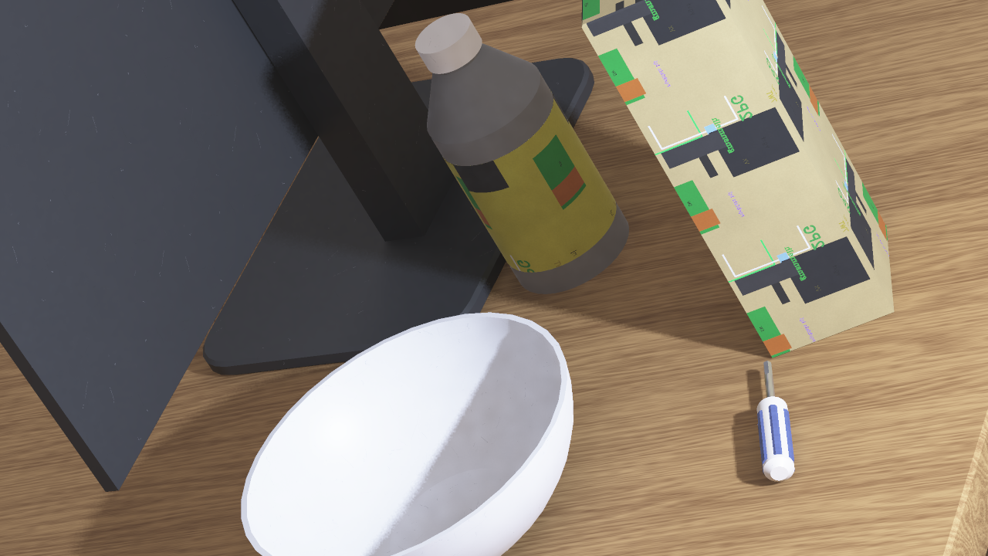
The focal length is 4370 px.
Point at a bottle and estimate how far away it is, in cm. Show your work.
Position in the image: (519, 160)
Opposite edges: (434, 20), (589, 279)
Span in the image = sqrt((589 - 434)^2 + (279 - 20)^2) = 302 px
Real span ≈ 15.2 cm
Depth = focal length * real span / span in the image = 4370 * 15.2 / 302 = 219.9 cm
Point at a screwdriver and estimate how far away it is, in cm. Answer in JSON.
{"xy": [774, 432], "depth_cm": 198.2}
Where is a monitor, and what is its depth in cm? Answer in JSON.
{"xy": [191, 186], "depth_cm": 214.1}
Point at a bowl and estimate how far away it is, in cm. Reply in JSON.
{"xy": [418, 446], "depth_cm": 210.8}
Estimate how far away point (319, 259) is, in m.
2.287
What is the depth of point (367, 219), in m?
2.295
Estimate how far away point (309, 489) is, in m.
2.092
